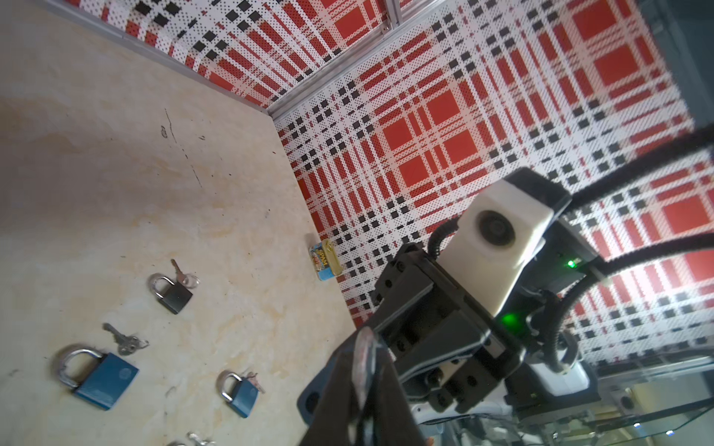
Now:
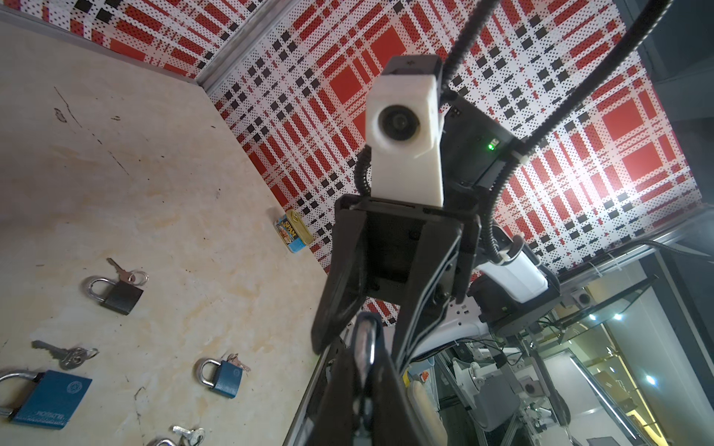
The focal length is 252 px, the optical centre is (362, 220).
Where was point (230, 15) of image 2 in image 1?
[308, 62]
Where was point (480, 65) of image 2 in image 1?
[532, 136]
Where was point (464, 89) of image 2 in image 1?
[513, 157]
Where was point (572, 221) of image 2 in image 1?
[618, 310]
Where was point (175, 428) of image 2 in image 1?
[192, 436]
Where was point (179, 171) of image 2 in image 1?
[240, 189]
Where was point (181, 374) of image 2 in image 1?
[206, 382]
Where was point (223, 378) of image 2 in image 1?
[240, 395]
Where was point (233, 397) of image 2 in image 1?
[245, 417]
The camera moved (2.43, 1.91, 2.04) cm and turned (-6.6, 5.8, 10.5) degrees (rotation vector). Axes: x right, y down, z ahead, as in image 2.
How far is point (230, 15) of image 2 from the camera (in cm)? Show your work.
Same point in image 1: (308, 62)
Lens distortion: small, but non-square pixels can throw off triangulation
Depth ≈ 62.8 cm
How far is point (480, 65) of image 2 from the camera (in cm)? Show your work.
Same point in image 1: (532, 136)
Lens distortion: small, but non-square pixels can throw off triangulation
Depth ≈ 63.6 cm
